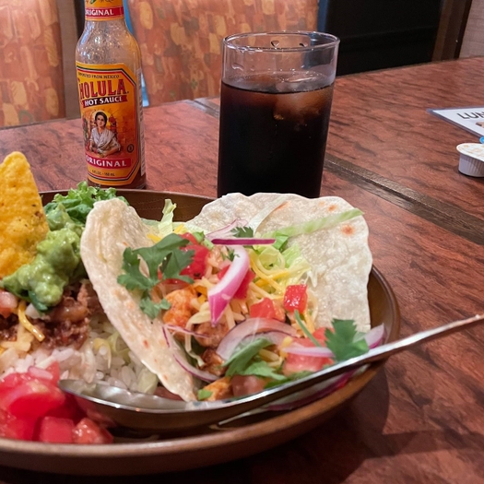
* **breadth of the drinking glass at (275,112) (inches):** 2.5
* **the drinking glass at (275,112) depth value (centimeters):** 47.5
